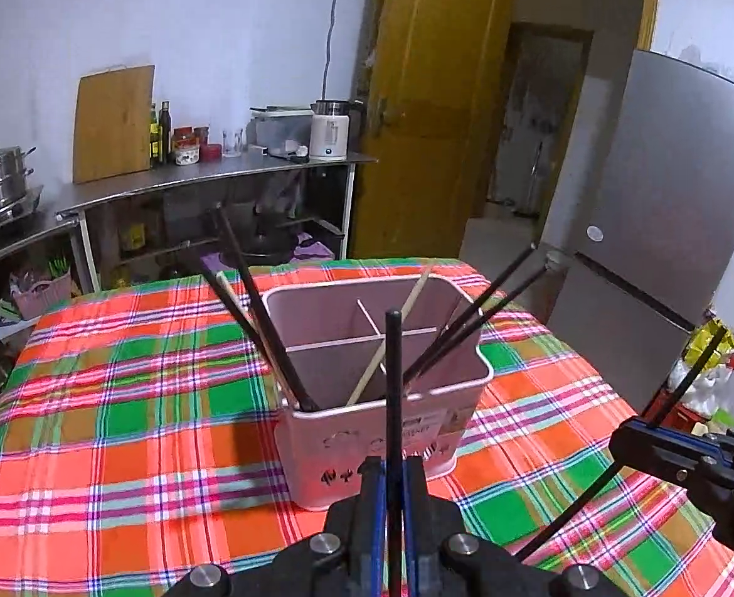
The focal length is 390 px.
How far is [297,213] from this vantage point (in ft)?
5.838

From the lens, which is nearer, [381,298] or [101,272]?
[381,298]

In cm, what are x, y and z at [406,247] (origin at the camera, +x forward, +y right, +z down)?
(203.7, 20.7, -27.6)

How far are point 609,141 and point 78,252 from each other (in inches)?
124.68

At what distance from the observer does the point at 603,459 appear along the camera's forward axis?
0.315 m

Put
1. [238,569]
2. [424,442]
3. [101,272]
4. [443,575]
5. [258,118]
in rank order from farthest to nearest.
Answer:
[258,118], [101,272], [424,442], [238,569], [443,575]

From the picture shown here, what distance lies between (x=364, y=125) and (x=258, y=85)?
1.777 feet

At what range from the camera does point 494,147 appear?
3.308m

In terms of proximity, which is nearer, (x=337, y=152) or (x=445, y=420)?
(x=445, y=420)

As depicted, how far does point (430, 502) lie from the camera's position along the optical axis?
0.287 ft

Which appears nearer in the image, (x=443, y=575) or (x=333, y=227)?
(x=443, y=575)

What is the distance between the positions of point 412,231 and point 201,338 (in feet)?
5.520

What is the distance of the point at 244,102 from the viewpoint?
1.488 metres

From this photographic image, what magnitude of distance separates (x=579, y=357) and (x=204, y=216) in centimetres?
150.9

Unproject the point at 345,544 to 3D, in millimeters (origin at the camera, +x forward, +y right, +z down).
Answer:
(73, -6, 54)

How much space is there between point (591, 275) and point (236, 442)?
1.211m

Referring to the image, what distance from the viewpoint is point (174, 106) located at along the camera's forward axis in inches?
51.46

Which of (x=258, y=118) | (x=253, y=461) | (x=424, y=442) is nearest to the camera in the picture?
(x=424, y=442)

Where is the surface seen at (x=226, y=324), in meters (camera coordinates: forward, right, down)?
(0.452, -0.172, 0.027)

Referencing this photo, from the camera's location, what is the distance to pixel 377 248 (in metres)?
1.892

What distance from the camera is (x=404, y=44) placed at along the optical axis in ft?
4.658

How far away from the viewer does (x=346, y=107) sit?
4.425 ft

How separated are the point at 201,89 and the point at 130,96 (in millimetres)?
309
